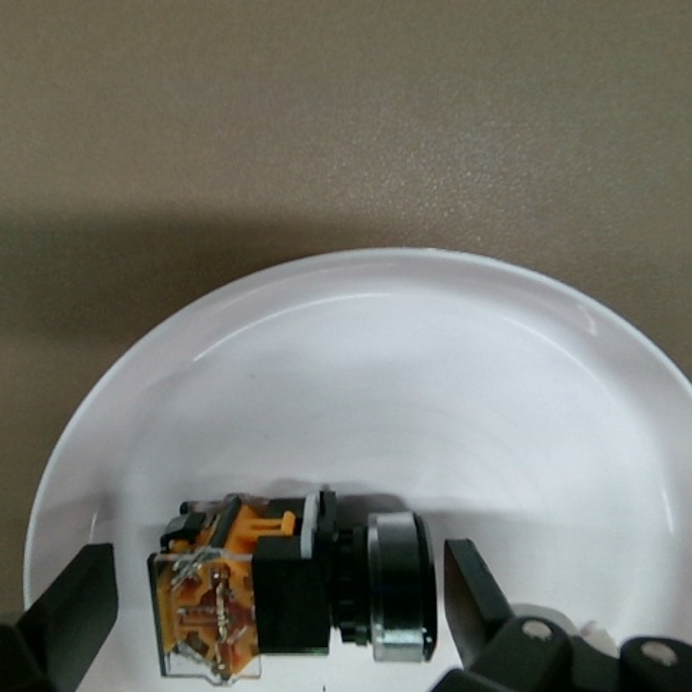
**Tell me the sideways offset of the white plate at (459, 385) relative to the end effector.
(1) left: 4.8 centimetres
(2) right: 4.8 centimetres**
(2) right: 4.8 centimetres

